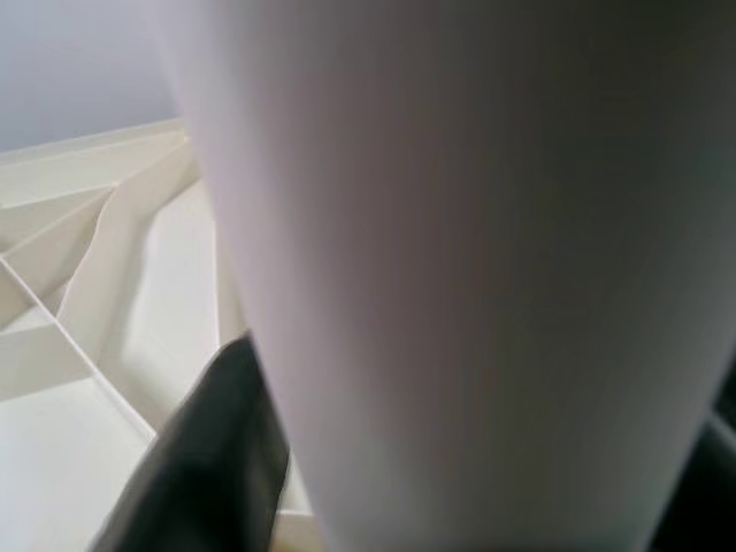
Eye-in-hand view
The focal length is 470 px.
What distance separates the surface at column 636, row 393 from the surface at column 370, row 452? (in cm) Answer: 3.6 centimetres
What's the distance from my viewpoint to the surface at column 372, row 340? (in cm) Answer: 5.6 centimetres
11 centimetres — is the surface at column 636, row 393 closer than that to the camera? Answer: Yes
